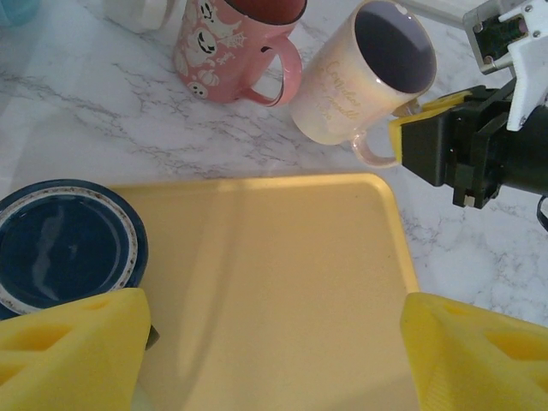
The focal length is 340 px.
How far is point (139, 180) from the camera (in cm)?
28.7
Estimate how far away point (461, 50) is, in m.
0.590
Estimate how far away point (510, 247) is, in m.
0.492
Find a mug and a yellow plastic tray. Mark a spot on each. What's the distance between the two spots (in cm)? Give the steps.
Mug: pixel (370, 73), depth ~ 24.9 cm
Yellow plastic tray: pixel (278, 278), depth ~ 31.4 cm
Difference in the image plane ~ 18.1 cm
Depth difference = 31.4 - 24.9 = 6.5 cm
Total distance = sqrt(difference in the image plane**2 + depth difference**2) = sqrt(18.1**2 + 6.5**2) = 19.2 cm
